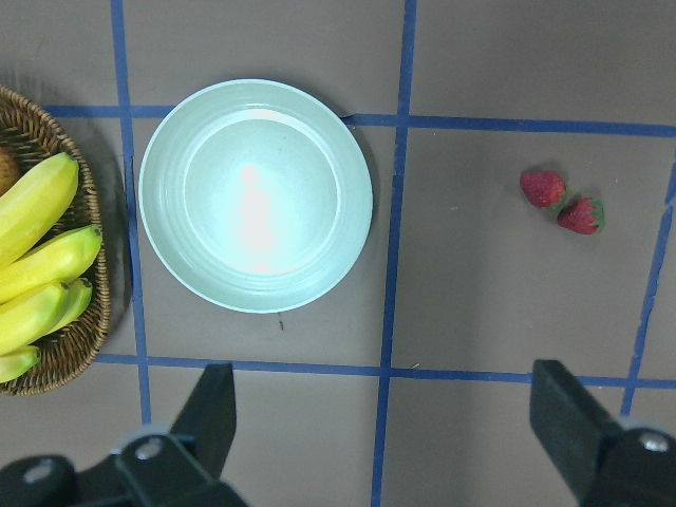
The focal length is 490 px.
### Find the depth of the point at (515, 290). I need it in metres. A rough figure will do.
0.46 metres

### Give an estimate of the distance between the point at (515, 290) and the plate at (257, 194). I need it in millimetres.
251 millimetres

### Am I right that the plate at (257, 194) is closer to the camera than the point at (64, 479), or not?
No

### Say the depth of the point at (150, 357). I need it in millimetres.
485 millimetres

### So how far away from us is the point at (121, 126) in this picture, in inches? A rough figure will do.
17 inches

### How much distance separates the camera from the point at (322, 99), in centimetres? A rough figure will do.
42 centimetres

